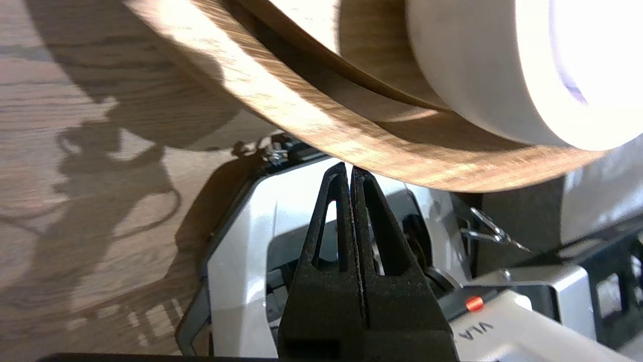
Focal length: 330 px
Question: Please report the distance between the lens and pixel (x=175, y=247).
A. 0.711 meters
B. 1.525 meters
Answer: A.

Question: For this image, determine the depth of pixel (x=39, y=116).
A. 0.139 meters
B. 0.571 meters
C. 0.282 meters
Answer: B.

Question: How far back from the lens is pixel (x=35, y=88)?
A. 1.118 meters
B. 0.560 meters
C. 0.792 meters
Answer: B.

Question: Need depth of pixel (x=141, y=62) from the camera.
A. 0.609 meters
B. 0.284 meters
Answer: A.

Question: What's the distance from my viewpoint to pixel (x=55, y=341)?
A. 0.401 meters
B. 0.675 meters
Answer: B.

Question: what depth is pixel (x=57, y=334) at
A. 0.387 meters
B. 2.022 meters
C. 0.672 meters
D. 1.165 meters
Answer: C.

